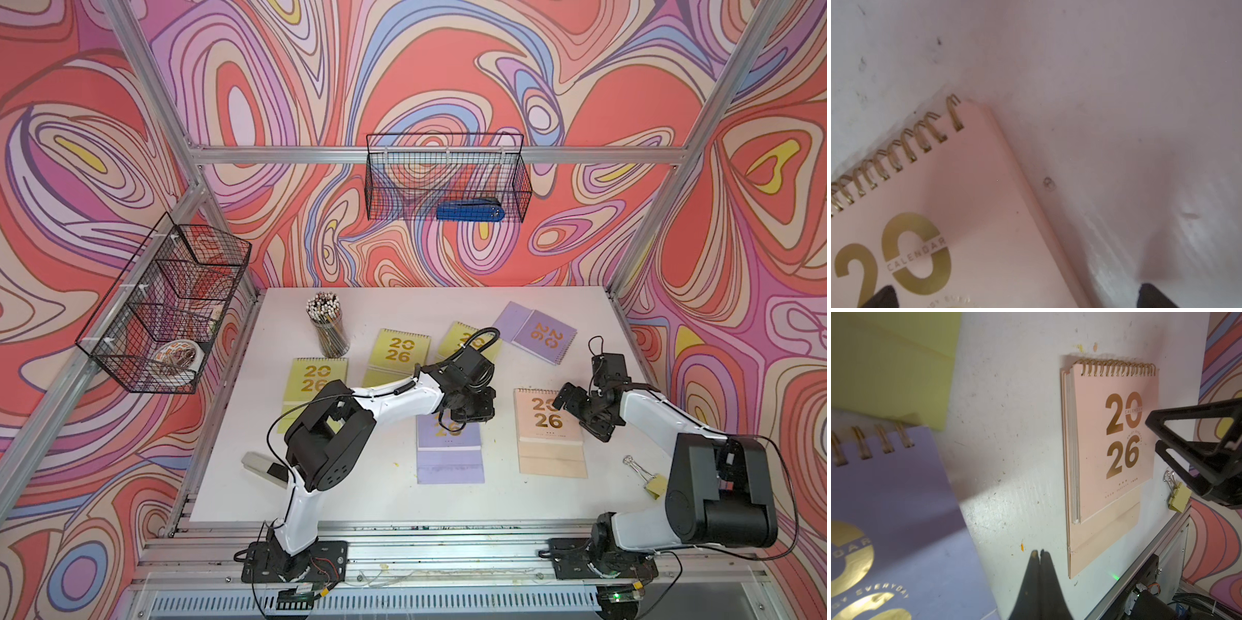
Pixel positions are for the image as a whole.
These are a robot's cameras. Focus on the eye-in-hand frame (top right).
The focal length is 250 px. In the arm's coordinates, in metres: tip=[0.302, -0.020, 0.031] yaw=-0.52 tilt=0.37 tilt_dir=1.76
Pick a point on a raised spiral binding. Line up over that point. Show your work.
Raised spiral binding: pixel (869, 182)
Where the gripper would land: (1030, 273)
Gap right in the picture ≈ -0.080 m
Gap up in the picture ≈ 0.034 m
Picture right, in the arm's axes = (cos(yaw), sin(yaw)) = (cos(-0.52), sin(-0.52)) = (0.868, -0.497)
Picture up, in the arm's axes = (-sin(yaw), cos(yaw)) = (0.497, 0.868)
Move = gap right · picture right + gap up · picture up = -0.080 · (0.868, -0.497) + 0.034 · (0.497, 0.868) = (-0.053, 0.069) m
New position = tip + move = (0.302, -0.020) + (-0.053, 0.069) = (0.249, 0.049) m
Length of the move = √((-0.053)² + 0.069²) = 0.087 m
Lined up to begin with (within 0.02 m)? 0.087 ≥ 0.02, so no
